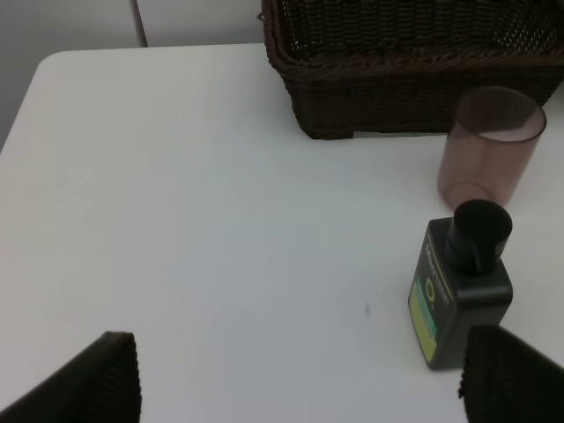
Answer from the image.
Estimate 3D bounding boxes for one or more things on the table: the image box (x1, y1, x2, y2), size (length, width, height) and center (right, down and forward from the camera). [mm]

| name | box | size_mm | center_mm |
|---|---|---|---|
| black bottle | [409, 200, 513, 369] | [64, 35, 133] | [112, 51, 353] |

